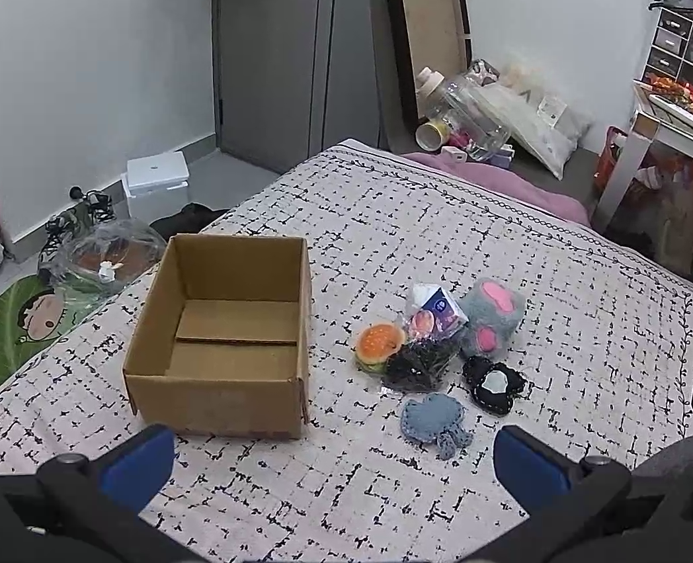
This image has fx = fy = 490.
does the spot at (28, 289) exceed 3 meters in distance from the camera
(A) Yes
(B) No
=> (B) No
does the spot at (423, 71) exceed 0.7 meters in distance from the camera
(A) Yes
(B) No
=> (A) Yes
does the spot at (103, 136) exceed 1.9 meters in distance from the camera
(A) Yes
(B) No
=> (B) No
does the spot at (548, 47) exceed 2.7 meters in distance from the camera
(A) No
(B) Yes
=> (A) No
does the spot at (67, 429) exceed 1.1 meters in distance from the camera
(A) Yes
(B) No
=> (B) No
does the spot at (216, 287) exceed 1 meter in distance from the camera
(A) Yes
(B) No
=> (B) No
